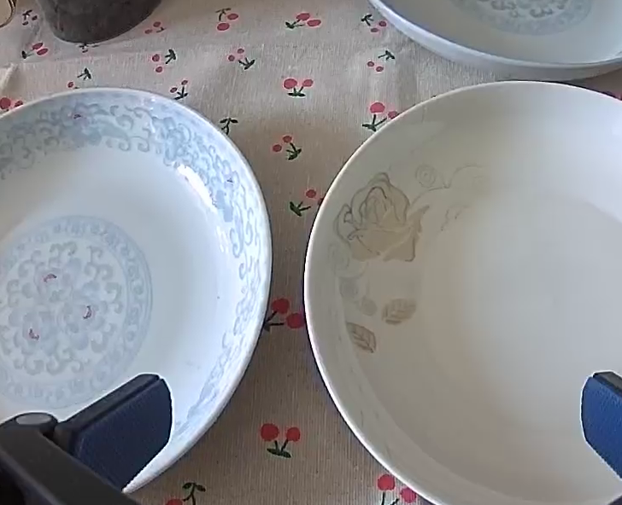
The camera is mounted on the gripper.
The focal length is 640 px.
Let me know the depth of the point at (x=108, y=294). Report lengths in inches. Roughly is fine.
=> 9 in, roughly.
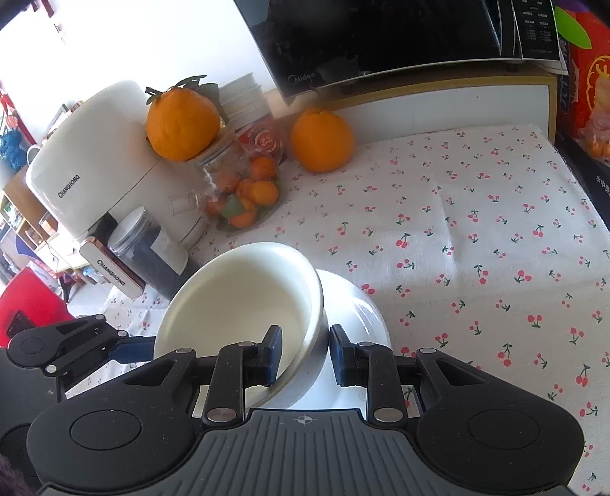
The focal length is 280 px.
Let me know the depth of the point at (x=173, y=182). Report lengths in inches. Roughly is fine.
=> 14 in, roughly.
